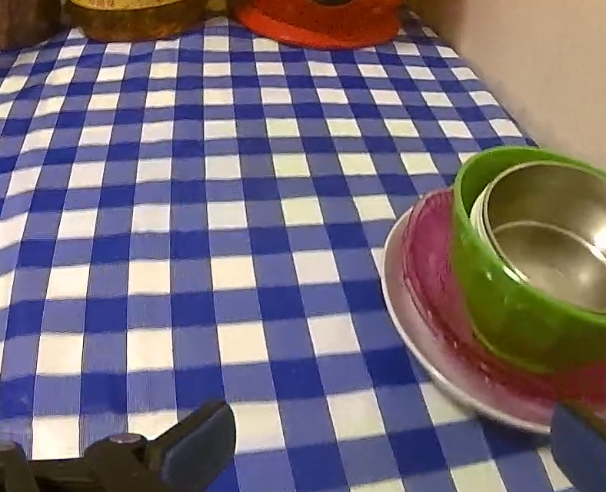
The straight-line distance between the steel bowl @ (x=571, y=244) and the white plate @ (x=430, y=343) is twelve centimetres.
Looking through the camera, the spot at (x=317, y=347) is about thirty-three centimetres away.
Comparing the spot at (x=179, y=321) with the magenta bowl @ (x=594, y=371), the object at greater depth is the spot at (x=179, y=321).
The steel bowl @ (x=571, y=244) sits thirty-three centimetres from the camera.
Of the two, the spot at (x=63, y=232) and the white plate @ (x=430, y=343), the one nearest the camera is the white plate @ (x=430, y=343).
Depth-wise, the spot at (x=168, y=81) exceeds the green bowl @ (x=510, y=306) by twenty-eight centimetres.
